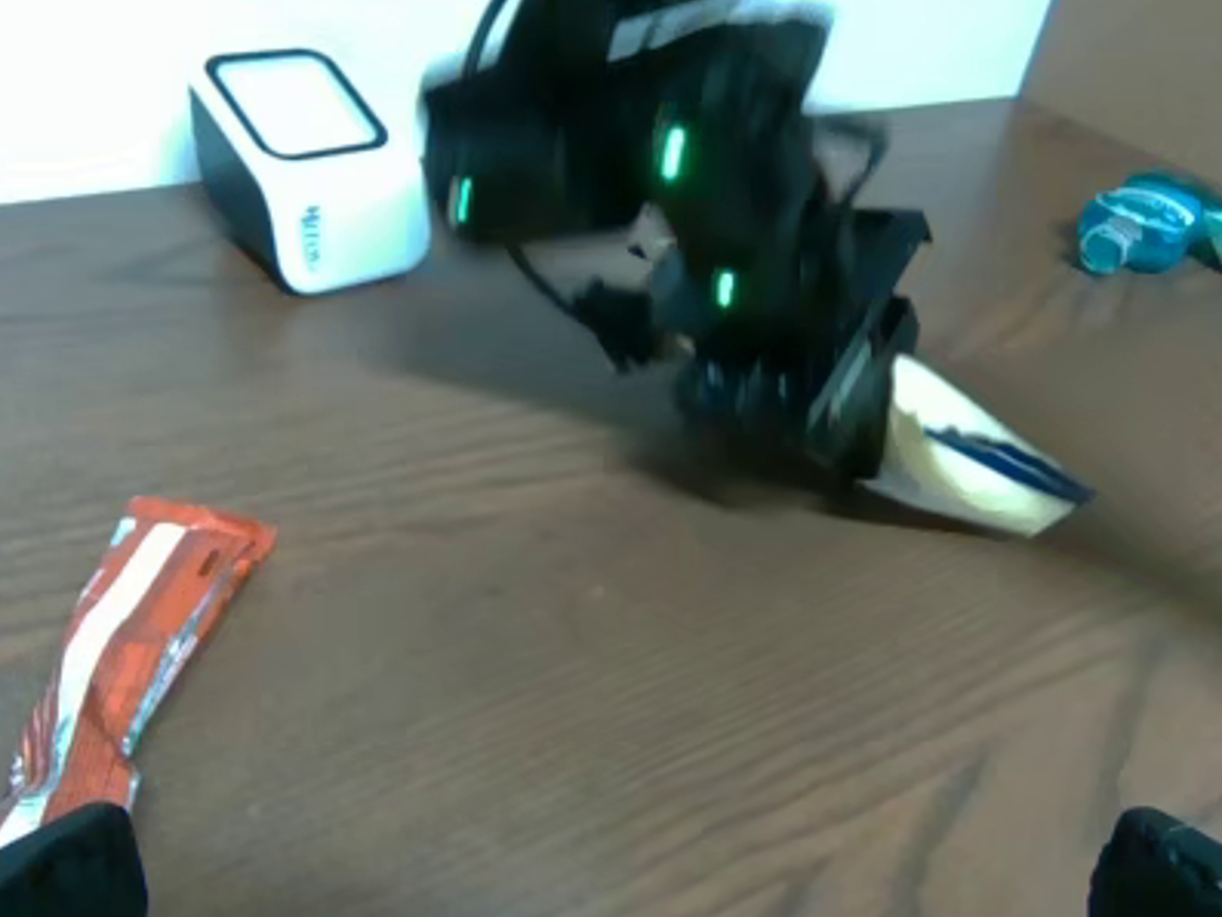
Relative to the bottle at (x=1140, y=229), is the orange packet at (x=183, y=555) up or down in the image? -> down
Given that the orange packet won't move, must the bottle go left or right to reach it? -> left
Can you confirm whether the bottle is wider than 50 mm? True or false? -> true
